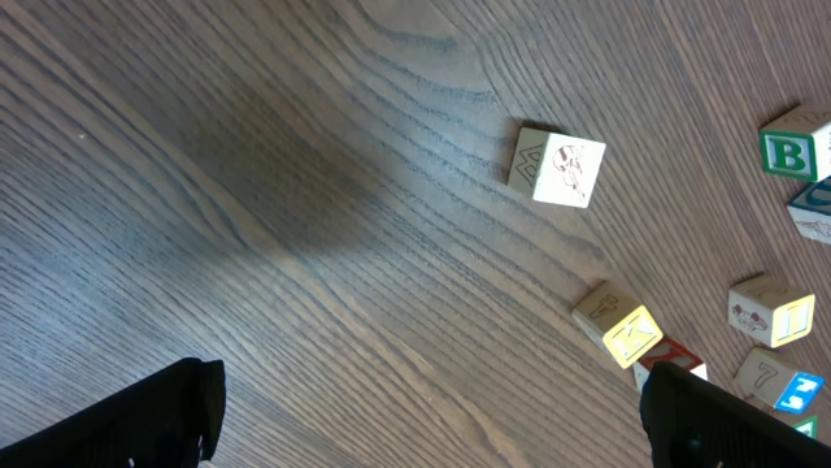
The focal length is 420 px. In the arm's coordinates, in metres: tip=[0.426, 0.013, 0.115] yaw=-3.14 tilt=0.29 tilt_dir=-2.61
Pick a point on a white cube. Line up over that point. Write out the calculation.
White cube: at (555, 167)
Spot straight below the gripper: (353, 229)
Offset right in the picture ≈ 0.086 m
Offset up in the picture ≈ 0.034 m
Picture right, in the arm's axes = (cos(yaw), sin(yaw)) = (cos(-3.14), sin(-3.14)) = (-1.000, -0.002)
Picture up, in the arm's axes = (-sin(yaw), cos(yaw)) = (0.002, -1.000)
Move = offset right × picture right + offset up × picture up = 0.086 × (-1.000, -0.002) + 0.034 × (0.002, -1.000) = (-0.086, -0.034) m
Goal = tip + move = (0.426, 0.013) + (-0.086, -0.034) = (0.340, -0.021) m
Length of the move = √((-0.086)² + (-0.034)²) = 0.092 m
Lined up before the move (within 0.02 m)? 0.092 ≥ 0.02, so no
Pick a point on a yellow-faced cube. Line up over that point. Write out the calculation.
Yellow-faced cube: at (613, 317)
Spot straight below the gripper: (353, 229)
Offset right in the picture ≈ 0.136 m
Offset up in the picture ≈ -0.049 m
Picture right, in the arm's axes = (cos(yaw), sin(yaw)) = (cos(-3.14), sin(-3.14)) = (-1.000, -0.002)
Picture up, in the arm's axes = (-sin(yaw), cos(yaw)) = (0.002, -1.000)
Move = offset right × picture right + offset up × picture up = 0.136 × (-1.000, -0.002) + (-0.049) × (0.002, -1.000) = (-0.136, 0.049) m
Goal = tip + move = (0.426, 0.013) + (-0.136, 0.049) = (0.290, 0.062) m
Length of the move = √((-0.136)² + 0.049²) = 0.145 m
Lined up before the move (within 0.02 m)? 0.145 ≥ 0.02, so no
